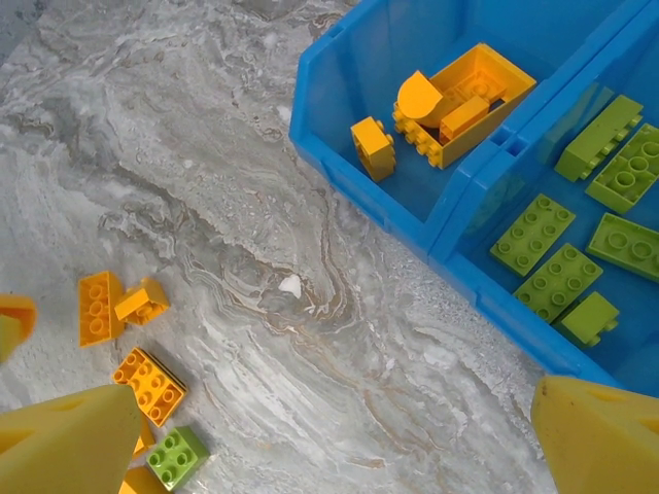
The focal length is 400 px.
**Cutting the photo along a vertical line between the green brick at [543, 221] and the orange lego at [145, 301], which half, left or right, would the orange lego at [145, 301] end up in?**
Left

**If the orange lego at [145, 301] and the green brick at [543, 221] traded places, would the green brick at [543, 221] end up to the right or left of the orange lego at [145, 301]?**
Left

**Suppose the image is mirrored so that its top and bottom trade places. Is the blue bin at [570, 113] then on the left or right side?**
Right

